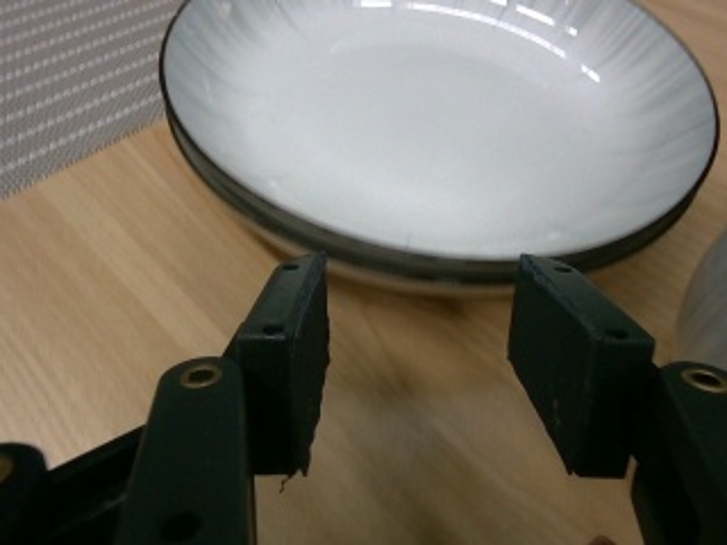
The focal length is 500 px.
in the picture how much farther away pixel (x=162, y=87) is than pixel (x=632, y=387)
(1) 7.4 centimetres
(2) 3.1 centimetres
(3) 4.8 centimetres
(1) 7.4 centimetres
Would you say pixel (x=153, y=262) is behind pixel (x=423, y=271), depth-wise, from the camera's view?
(1) Yes
(2) No
(1) Yes
Let me know the depth of pixel (x=280, y=62).
(1) 19.2 centimetres
(2) 33.5 centimetres
(1) 19.2 centimetres
Which object has the greater depth, pixel (x=301, y=437) or pixel (x=262, y=71)?
(1) pixel (x=301, y=437)
(2) pixel (x=262, y=71)
(2) pixel (x=262, y=71)
